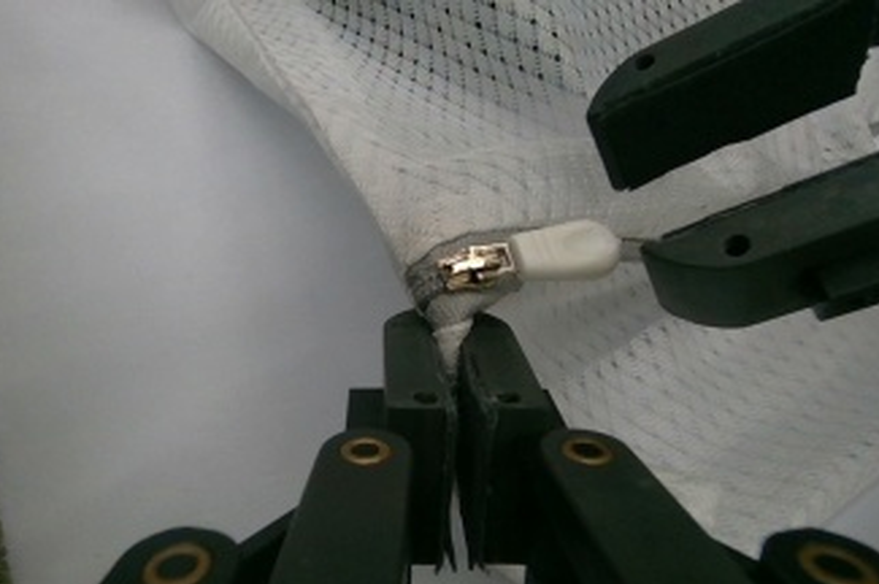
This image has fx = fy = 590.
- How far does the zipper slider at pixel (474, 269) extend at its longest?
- ~1.0 cm
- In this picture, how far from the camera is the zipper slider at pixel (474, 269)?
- ~8.5 cm
